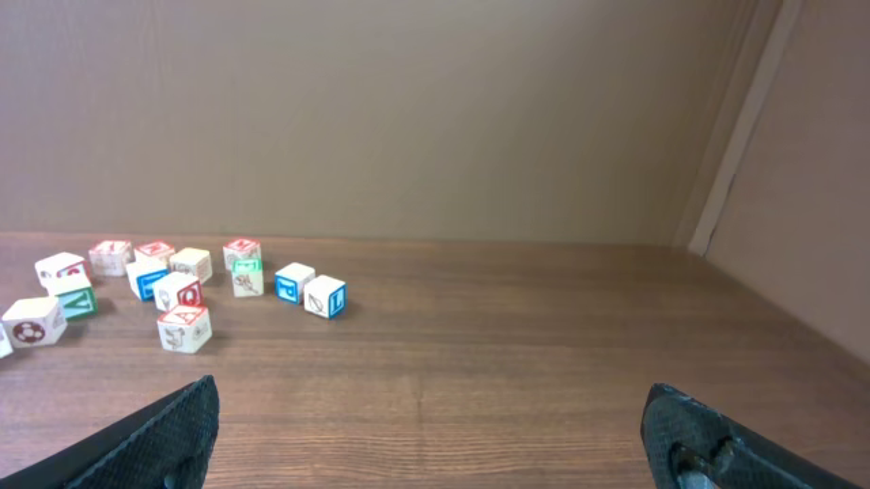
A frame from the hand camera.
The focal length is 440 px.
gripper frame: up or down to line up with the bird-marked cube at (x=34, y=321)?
Down

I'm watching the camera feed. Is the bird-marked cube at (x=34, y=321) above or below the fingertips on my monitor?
Above

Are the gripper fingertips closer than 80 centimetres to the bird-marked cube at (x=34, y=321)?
Yes

